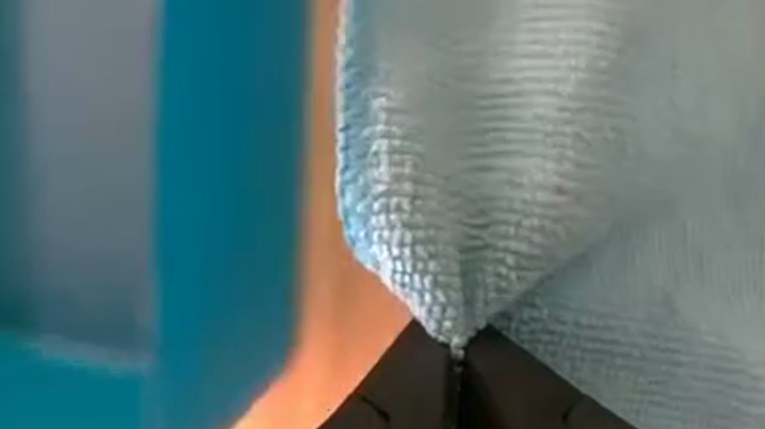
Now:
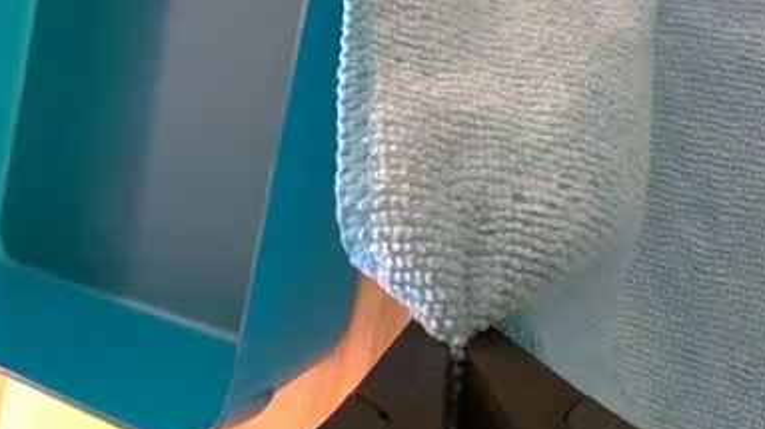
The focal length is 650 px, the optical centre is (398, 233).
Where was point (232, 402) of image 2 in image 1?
out of view
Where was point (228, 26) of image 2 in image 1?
out of view
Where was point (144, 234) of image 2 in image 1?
[42, 257]
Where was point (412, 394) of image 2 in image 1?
on the gripper
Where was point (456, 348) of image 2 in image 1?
on the gripper
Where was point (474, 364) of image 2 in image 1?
on the gripper
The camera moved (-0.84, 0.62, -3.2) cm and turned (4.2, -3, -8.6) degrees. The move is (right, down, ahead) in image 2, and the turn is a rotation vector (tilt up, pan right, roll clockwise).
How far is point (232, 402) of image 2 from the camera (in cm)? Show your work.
Match in image 1: out of view, so can't triangulate
Depth by eye ≈ 14.9 cm
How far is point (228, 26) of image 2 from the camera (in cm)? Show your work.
Match in image 1: out of view, so can't triangulate
Depth by eye ≈ 23.1 cm
